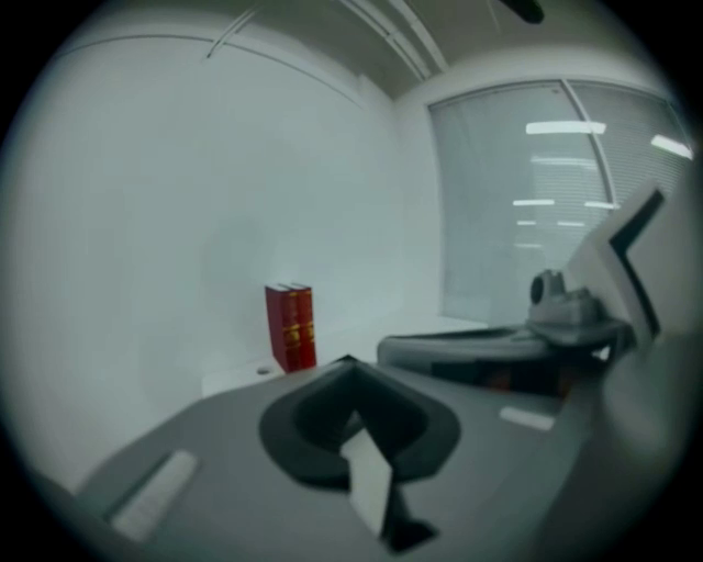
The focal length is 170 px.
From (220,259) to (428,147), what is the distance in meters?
1.368

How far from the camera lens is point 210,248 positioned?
39.8 centimetres

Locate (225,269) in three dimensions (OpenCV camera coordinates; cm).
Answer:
(-38.7, -3.5, 43.5)

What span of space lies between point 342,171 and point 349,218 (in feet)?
0.782

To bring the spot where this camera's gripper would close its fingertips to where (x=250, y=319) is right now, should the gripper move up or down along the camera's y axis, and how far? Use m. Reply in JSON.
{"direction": "down", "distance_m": 0.078}

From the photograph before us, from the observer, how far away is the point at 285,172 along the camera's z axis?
532mm

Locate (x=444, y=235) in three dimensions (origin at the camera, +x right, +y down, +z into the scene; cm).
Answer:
(58.3, -28.9, 95.1)

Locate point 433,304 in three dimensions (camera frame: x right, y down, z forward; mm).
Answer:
(534, 157, 1022)

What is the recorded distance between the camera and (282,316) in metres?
0.418

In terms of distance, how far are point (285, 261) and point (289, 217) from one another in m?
0.165

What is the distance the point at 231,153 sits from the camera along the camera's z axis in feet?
1.278

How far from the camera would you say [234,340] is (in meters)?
0.459

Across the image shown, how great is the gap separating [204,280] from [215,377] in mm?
301

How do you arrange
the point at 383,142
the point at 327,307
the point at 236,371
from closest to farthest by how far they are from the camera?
the point at 236,371
the point at 327,307
the point at 383,142

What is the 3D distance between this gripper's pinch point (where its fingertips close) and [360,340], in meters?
0.624

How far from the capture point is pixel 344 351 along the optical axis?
0.607 m

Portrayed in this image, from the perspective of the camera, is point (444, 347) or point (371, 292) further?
point (371, 292)

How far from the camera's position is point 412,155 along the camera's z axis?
3.296ft

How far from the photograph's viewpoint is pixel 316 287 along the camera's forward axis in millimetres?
675

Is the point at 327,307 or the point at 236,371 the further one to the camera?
the point at 327,307

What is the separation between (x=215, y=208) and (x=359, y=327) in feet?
2.582

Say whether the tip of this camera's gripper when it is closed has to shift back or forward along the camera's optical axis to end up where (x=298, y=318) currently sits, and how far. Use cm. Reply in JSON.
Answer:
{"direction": "forward", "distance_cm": 34.0}

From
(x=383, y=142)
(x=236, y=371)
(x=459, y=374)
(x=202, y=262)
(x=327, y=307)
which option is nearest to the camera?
(x=459, y=374)

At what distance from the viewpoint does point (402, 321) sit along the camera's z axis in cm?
93.0

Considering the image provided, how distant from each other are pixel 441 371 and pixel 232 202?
623 millimetres

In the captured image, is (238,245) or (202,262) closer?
(202,262)

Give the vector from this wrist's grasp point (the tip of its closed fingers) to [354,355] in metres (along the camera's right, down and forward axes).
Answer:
(0.000, 0.221, 0.471)
